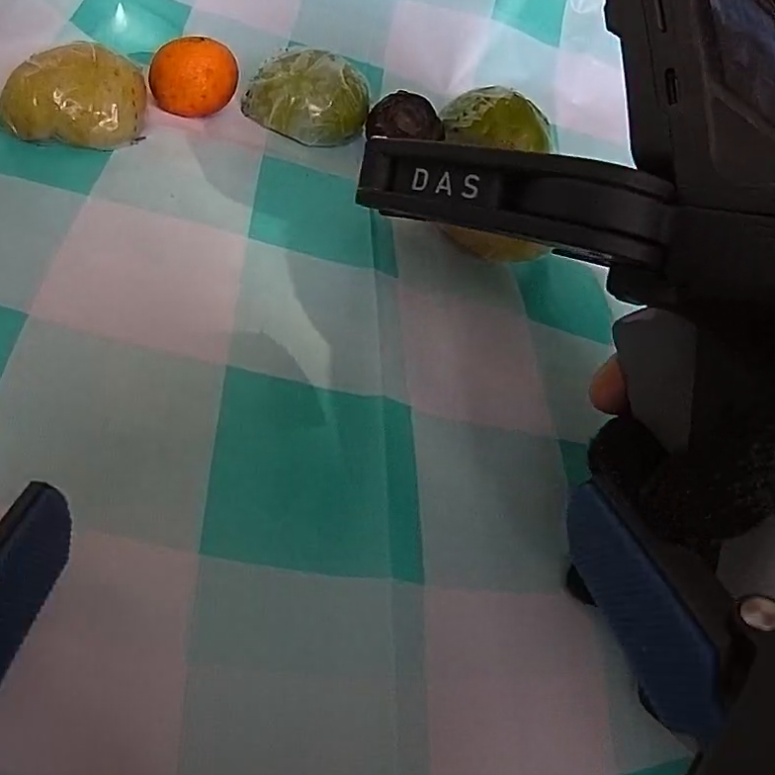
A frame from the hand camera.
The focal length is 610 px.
Tell me how wide the green fruit at pixel (309,97) is.
5.3cm, roughly.
How far from the camera would you say the green fruit at pixel (309,97) is?
Depth: 25.5cm.
The dark fruit at pixel (402,115) from the green fruit at pixel (309,97), distance?
~4.6cm
